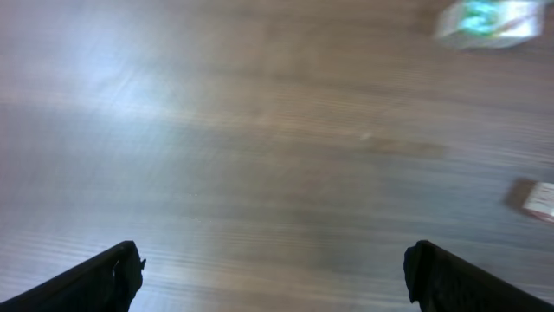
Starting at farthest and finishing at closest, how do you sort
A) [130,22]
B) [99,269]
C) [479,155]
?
[479,155]
[130,22]
[99,269]

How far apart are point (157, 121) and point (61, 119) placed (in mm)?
87

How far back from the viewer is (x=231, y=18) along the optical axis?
254mm

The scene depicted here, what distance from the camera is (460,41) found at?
249 mm

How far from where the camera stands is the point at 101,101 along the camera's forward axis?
0.253 m

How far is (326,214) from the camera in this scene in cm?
26.9

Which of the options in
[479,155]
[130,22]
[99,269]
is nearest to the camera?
[99,269]

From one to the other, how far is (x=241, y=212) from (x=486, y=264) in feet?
0.826

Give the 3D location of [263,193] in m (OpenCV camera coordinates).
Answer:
(-0.014, 0.034, 0.265)

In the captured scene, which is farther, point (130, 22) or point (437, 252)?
point (130, 22)

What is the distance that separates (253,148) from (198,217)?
8.3 centimetres

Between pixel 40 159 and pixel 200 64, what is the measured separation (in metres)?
0.170

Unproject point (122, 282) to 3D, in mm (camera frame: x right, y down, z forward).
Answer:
(-48, 38, 85)

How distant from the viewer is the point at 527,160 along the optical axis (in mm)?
274

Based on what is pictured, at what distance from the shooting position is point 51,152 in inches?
9.99

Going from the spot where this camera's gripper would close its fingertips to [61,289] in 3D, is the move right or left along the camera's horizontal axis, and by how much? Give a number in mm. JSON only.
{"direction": "left", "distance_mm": 48}

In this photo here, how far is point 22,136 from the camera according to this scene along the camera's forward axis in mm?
252

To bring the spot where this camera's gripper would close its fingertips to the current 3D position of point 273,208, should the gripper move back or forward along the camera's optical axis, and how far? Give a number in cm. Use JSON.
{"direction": "forward", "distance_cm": 17.1}

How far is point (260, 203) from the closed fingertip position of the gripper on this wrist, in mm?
171

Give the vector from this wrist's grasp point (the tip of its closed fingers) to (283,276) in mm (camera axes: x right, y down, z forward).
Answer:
(6, 81, 176)

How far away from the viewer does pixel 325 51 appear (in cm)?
26.0

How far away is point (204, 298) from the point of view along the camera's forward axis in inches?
10.59

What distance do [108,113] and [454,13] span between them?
1.059 ft

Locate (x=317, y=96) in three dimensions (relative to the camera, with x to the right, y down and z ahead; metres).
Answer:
(0.037, -0.056, 0.262)

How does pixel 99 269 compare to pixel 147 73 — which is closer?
pixel 99 269

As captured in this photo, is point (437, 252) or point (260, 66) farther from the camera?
point (260, 66)

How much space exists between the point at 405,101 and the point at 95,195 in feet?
0.993
